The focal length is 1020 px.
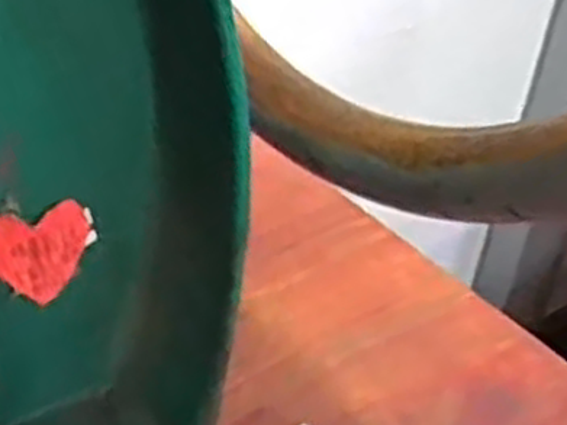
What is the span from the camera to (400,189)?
0.346 meters

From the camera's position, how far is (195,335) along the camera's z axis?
379 millimetres

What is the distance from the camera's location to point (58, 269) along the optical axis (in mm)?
364

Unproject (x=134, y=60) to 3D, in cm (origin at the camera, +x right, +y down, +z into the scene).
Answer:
(-5.0, -5.0, 34.0)

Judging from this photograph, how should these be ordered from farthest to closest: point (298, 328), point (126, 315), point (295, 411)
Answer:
point (298, 328), point (295, 411), point (126, 315)

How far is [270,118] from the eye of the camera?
39.6cm

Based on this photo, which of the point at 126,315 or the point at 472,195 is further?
the point at 126,315

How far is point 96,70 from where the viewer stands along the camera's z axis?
33.5 centimetres

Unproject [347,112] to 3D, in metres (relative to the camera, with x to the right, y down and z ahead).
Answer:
(0.023, -0.036, 0.374)

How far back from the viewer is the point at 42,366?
0.403 metres

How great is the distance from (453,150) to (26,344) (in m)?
0.183

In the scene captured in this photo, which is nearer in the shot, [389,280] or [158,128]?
[158,128]

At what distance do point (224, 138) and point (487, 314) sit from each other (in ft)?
0.769

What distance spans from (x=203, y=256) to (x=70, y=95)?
0.240 ft

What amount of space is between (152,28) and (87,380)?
6.20 inches

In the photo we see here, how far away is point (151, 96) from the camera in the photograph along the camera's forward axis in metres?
0.351

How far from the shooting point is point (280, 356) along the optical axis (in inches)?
18.94

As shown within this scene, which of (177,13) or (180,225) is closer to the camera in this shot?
(177,13)

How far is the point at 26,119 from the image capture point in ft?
1.070

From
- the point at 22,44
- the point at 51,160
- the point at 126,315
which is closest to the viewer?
the point at 22,44

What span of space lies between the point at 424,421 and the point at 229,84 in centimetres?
20.9

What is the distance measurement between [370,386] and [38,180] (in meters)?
0.201

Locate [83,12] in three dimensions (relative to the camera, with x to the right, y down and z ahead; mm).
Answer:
(-62, -62, 319)
